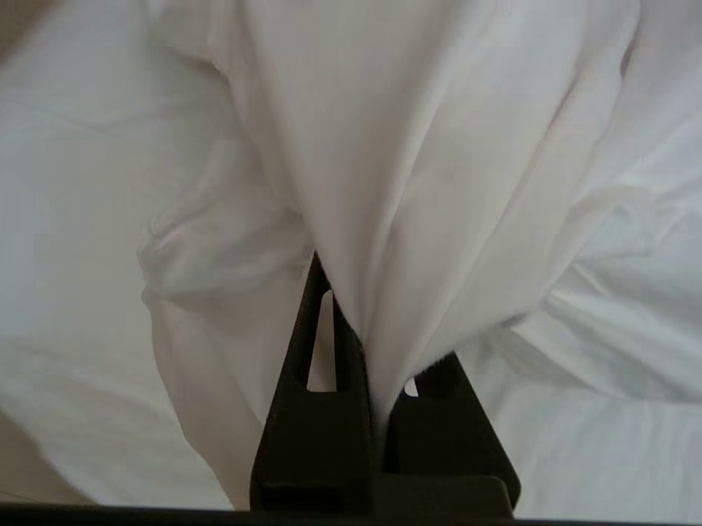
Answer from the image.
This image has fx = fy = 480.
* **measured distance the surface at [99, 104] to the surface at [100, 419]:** 0.199 m
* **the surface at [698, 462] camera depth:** 0.318 m
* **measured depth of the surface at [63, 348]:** 0.250 m
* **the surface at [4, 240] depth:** 0.254 m
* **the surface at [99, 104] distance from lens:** 0.300 m
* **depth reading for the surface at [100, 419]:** 0.260 m
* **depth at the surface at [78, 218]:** 0.268 m
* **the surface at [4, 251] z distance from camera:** 0.252 m
